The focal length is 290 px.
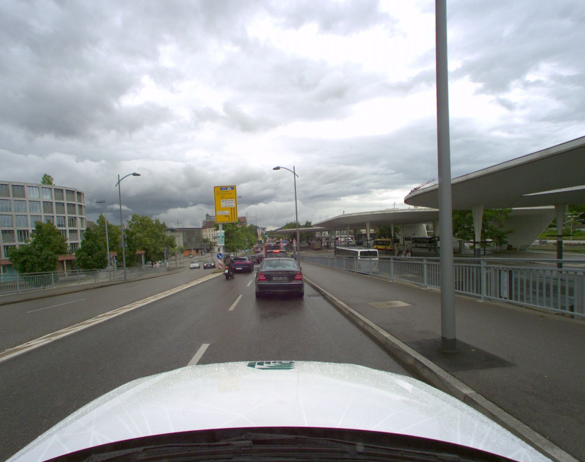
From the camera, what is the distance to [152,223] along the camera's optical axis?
57.0 metres

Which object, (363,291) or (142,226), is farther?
(142,226)

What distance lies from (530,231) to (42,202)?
4223 inches

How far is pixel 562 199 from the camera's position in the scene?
989 inches

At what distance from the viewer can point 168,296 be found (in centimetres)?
1043

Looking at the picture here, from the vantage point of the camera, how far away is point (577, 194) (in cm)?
2383

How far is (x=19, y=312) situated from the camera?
8426mm

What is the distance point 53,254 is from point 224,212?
15056mm

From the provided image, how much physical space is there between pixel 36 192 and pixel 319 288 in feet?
290

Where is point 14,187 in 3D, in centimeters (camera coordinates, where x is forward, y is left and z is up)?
(6488, 6793, 1059)

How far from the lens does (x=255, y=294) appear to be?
10513 millimetres

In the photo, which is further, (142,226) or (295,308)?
(142,226)

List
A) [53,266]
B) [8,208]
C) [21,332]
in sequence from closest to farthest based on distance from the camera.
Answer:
[21,332], [53,266], [8,208]

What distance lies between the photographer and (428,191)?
19.0 meters

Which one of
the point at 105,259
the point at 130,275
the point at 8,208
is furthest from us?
the point at 8,208

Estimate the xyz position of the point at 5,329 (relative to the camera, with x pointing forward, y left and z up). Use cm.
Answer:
(590, 666, -224)

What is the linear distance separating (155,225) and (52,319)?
199ft

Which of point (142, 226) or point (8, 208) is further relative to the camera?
point (8, 208)

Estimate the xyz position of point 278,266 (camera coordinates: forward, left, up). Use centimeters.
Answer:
(987, 54, -123)

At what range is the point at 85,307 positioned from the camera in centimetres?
855

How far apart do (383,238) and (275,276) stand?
77.2 m

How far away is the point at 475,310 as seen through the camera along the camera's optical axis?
5.98 metres

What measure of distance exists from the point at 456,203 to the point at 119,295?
72.6 feet
